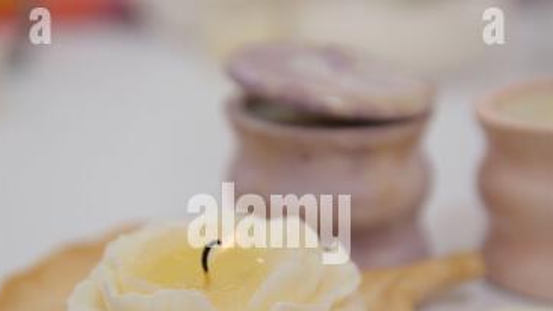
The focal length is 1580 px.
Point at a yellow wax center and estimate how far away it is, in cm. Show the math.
Pixel: (216, 281)
Edge pixels: (133, 263), (265, 278)
Span in pixels = sqrt((265 - 133)^2 + (278 - 263)^2) = 133 px
Real span ≈ 4.0 cm
Depth = focal length * real span / span in pixels = 1580 * 4.0 / 133 = 47.5 cm
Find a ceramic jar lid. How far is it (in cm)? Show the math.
Pixel: (330, 82)
Edge pixels: (228, 65), (431, 100)
Span in pixels = sqrt((431 - 228)^2 + (100 - 65)^2) = 206 px
Real span ≈ 7.0 cm
Depth = focal length * real span / span in pixels = 1580 * 7.0 / 206 = 53.7 cm
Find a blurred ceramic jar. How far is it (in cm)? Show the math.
Pixel: (336, 141)
Edge pixels: (242, 53), (426, 248)
Span in pixels = sqrt((426 - 242)^2 + (248 - 53)^2) = 268 px
Real span ≈ 9.3 cm
Depth = focal length * real span / span in pixels = 1580 * 9.3 / 268 = 54.8 cm
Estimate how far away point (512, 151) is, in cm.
53.0
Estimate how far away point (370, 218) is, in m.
0.55
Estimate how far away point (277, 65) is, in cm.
55.2
